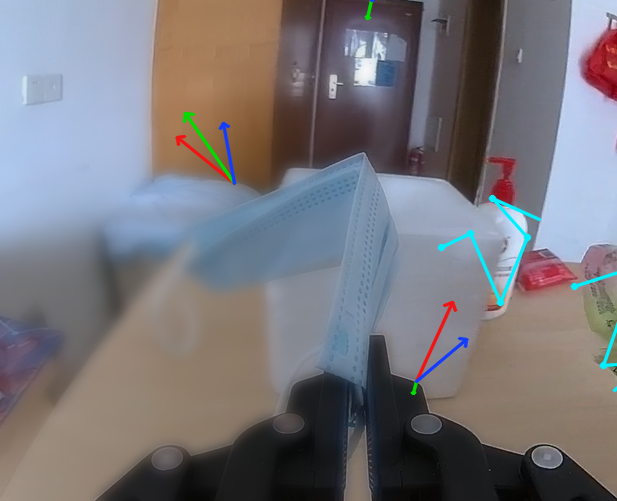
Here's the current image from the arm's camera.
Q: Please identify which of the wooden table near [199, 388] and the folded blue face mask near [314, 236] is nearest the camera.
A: folded blue face mask
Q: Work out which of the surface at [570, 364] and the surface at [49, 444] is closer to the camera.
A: surface at [49, 444]
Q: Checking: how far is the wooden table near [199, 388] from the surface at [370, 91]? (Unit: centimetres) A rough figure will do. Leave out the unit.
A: 403
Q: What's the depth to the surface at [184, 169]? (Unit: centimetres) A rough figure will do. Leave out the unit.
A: 176
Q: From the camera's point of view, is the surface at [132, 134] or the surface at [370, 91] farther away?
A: surface at [370, 91]
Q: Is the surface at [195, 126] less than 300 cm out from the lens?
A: yes
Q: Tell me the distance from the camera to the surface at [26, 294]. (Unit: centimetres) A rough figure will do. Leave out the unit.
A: 94
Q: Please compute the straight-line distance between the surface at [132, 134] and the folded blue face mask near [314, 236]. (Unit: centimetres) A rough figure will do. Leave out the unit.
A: 162
